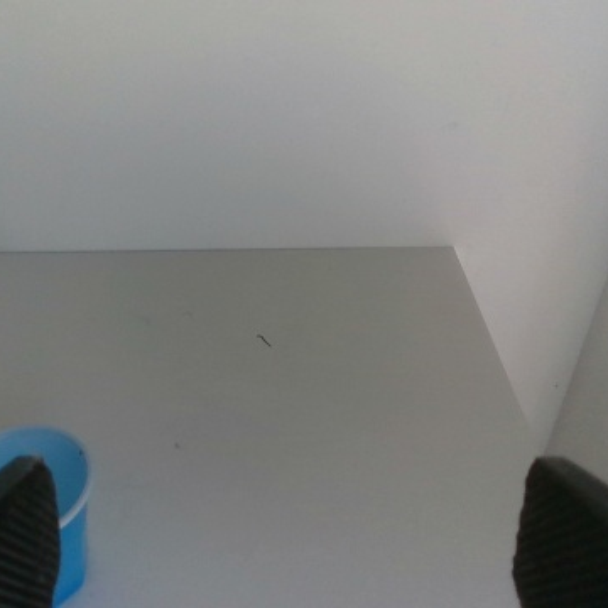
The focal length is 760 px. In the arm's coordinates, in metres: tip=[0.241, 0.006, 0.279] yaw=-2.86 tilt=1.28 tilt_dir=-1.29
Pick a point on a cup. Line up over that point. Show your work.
Cup: pixel (73, 554)
Where the gripper would land: below the image
Error right in the image ~ -0.099 m
Error up in the image ~ 0.156 m
Image right, in the arm's axes = (cos(yaw), sin(yaw)) = (cos(-2.86), sin(-2.86)) = (-0.961, -0.278)
Image up, in the arm's axes = (-sin(yaw), cos(yaw)) = (0.278, -0.961)
Move = error right * image right + error up * image up = -0.099 * (-0.961, -0.278) + 0.156 * (0.278, -0.961) = (0.139, -0.122) m
Target = tip + move = (0.241, 0.006) + (0.139, -0.122) = (0.380, -0.116) m
Distance to move = sqrt(0.139**2 + (-0.122)**2) = 0.185 m
Already lined up (within 0.02 m)? 0.185 >= 0.02, so no
